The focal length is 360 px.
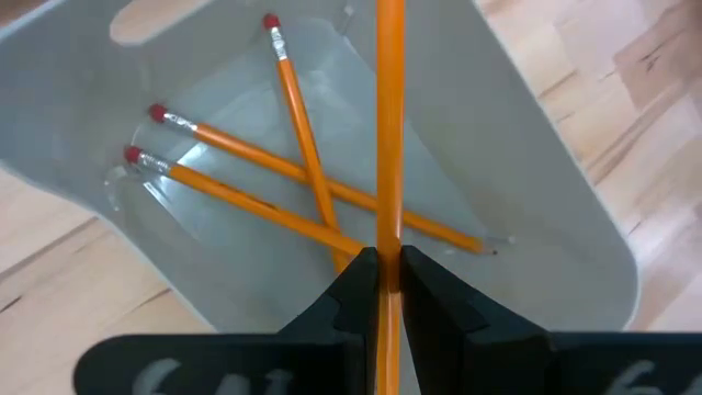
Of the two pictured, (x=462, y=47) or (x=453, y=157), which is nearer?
(x=462, y=47)

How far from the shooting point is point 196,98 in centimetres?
16.4

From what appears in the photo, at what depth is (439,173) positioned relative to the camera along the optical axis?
0.199 m

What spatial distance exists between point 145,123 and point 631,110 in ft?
0.975

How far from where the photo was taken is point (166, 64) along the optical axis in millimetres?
150

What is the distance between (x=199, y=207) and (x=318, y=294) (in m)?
0.072

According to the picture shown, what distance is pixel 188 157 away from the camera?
164 mm

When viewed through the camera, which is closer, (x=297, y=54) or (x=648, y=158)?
(x=297, y=54)

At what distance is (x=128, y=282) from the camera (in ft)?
0.529

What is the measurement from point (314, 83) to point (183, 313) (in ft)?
0.423

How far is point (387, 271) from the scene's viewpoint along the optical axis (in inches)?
3.95

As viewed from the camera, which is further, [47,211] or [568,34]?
[568,34]

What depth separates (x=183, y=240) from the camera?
0.165 m

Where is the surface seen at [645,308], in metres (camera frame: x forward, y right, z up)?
(0.247, 0.204, -0.076)

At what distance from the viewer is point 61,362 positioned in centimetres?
15.5

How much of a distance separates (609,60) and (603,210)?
153 millimetres

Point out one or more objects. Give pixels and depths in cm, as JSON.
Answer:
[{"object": "orange pencil", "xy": [386, 131], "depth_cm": 9.4}]

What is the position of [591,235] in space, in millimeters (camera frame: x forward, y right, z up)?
(151, 101, -15)
